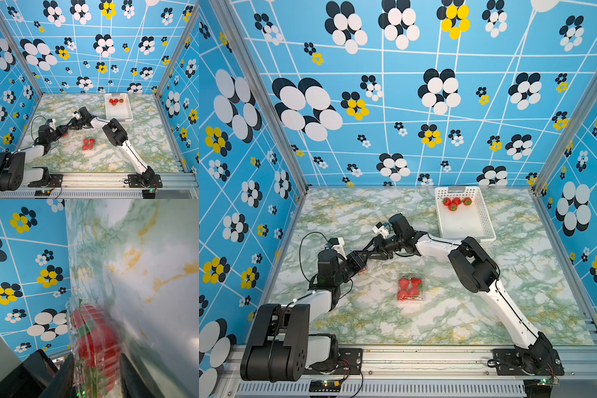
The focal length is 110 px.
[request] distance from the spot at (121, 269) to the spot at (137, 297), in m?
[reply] approximately 0.026 m
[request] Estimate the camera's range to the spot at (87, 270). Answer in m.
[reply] approximately 0.176 m
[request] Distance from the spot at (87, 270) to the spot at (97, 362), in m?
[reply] approximately 0.124 m
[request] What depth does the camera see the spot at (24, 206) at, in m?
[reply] approximately 0.286 m
